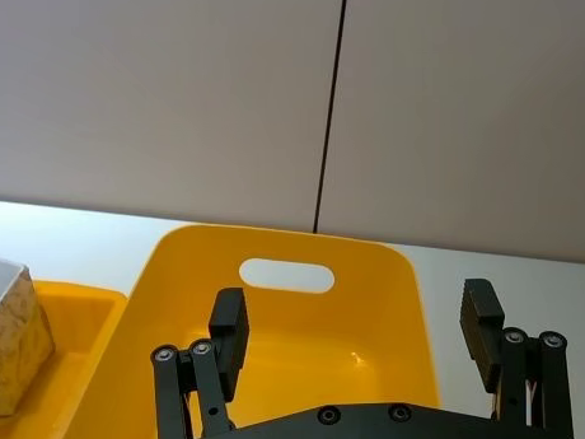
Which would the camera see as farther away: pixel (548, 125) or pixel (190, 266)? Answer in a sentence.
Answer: Looking at pixel (548, 125) and pixel (190, 266), the one further back is pixel (548, 125).
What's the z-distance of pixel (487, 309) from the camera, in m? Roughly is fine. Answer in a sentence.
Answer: The distance between the lens and pixel (487, 309) is 0.17m.
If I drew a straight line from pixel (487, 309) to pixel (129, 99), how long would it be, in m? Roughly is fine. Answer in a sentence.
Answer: From pixel (487, 309) to pixel (129, 99) it is 0.47m.
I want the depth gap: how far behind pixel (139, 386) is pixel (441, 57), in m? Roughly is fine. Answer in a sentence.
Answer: Relative to the camera, pixel (441, 57) is deeper than pixel (139, 386) by 0.10m.
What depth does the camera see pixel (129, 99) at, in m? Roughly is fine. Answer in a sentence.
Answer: The camera's distance to pixel (129, 99) comes out to 0.54m.
